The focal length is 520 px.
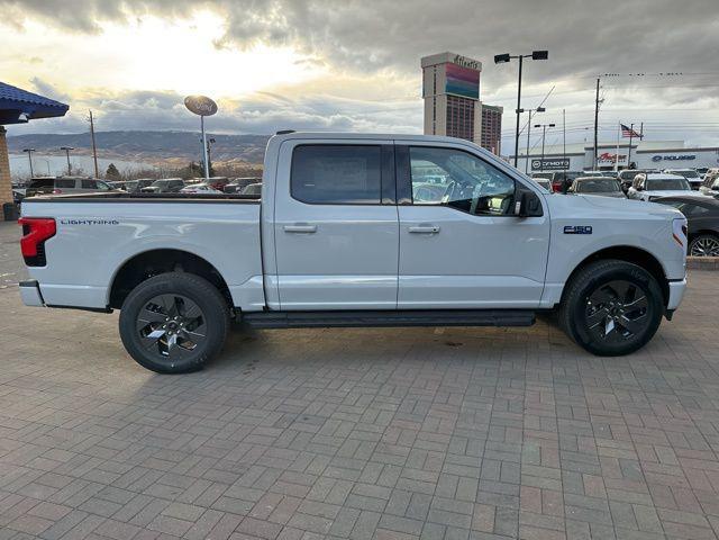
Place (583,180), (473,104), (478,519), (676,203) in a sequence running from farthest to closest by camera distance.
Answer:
(473,104) > (583,180) > (676,203) > (478,519)

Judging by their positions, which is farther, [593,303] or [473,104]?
[473,104]

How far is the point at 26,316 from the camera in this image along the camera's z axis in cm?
668

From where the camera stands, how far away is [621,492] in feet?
9.37

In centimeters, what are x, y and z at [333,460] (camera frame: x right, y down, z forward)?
(-16, 117, 322)

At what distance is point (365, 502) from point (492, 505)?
0.67 m

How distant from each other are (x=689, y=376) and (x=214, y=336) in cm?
408

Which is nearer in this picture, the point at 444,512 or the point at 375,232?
the point at 444,512

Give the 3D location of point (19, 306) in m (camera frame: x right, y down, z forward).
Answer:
(-4.65, 0.50, 7.17)

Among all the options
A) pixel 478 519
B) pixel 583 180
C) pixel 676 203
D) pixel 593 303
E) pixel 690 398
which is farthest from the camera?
pixel 583 180

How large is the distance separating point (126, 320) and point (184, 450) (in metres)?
1.62

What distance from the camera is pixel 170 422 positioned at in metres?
3.77

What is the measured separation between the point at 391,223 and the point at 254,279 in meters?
1.28

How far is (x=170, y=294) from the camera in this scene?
14.9 ft

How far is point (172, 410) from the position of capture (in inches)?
156

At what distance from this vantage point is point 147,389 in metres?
4.36

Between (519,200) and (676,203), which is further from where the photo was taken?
(676,203)

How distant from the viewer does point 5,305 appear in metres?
7.21

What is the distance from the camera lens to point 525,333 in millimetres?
5707

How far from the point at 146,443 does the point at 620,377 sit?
12.3ft

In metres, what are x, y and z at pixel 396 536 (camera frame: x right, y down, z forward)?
(0.18, 1.29, 2.55)

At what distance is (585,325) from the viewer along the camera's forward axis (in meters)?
4.79

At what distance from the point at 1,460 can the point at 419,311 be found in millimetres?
3229
